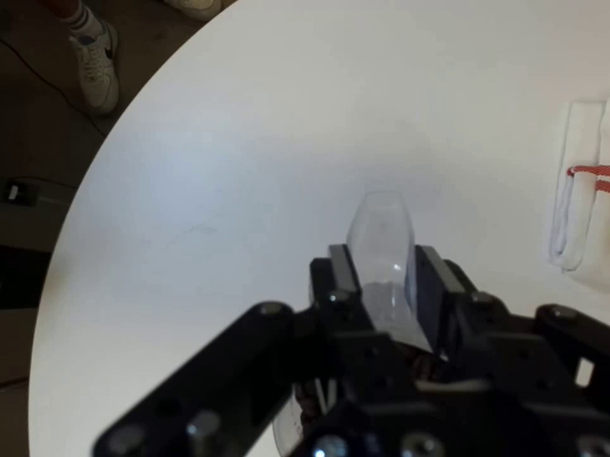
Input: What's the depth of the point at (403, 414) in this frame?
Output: around 79 millimeters
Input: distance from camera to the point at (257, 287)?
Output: around 450 millimeters
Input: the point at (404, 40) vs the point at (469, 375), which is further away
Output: the point at (404, 40)
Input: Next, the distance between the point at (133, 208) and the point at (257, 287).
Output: around 157 millimeters
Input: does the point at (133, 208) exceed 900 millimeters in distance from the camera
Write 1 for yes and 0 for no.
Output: 0
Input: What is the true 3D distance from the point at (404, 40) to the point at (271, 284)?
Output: around 276 millimeters
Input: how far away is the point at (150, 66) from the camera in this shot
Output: around 1344 millimeters
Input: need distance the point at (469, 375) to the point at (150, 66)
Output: around 1421 millimeters
